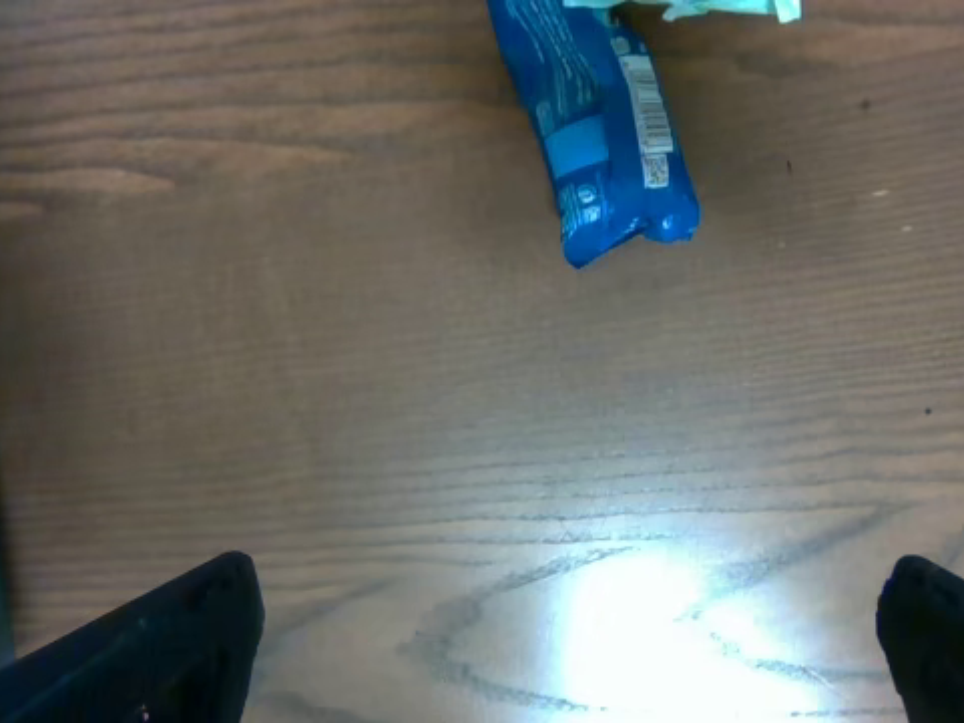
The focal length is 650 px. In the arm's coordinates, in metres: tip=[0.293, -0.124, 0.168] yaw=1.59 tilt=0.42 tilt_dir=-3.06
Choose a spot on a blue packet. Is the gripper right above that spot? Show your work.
Blue packet: at (581, 67)
Going straight down, the gripper lands at: (575, 428)
Offset right in the picture ≈ 0.002 m
Offset up in the picture ≈ 0.134 m
Picture right, in the arm's axes = (cos(yaw), sin(yaw)) = (cos(1.59), sin(1.59)) = (-0.019, 1.000)
Picture up, in the arm's axes = (-sin(yaw), cos(yaw)) = (-1.000, -0.019)
Move = offset right * picture right + offset up * picture up = 0.002 * (-0.019, 1.000) + 0.134 * (-1.000, -0.019) = (-0.134, -0.001) m
New position = tip + move = (0.293, -0.124) + (-0.134, -0.001) = (0.159, -0.125) m
Distance to move = sqrt((-0.134)^2 + (-0.001)^2) = 0.134 m
Lined up (within 0.02 m)? 0.134 >= 0.02, so no
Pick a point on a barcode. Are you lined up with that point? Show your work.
Barcode: at (637, 71)
Going straight down, the gripper lands at: (575, 428)
Offset right in the picture ≈ 0.022 m
Offset up in the picture ≈ 0.133 m
Picture right, in the arm's axes = (cos(yaw), sin(yaw)) = (cos(1.59), sin(1.59)) = (-0.019, 1.000)
Picture up, in the arm's axes = (-sin(yaw), cos(yaw)) = (-1.000, -0.019)
Move = offset right * picture right + offset up * picture up = 0.022 * (-0.019, 1.000) + 0.133 * (-1.000, -0.019) = (-0.133, 0.019) m
New position = tip + move = (0.293, -0.124) + (-0.133, 0.019) = (0.160, -0.105) m
Distance to move = sqrt((-0.133)^2 + 0.019^2) = 0.134 m
Lined up (within 0.02 m)? 0.134 >= 0.02, so no
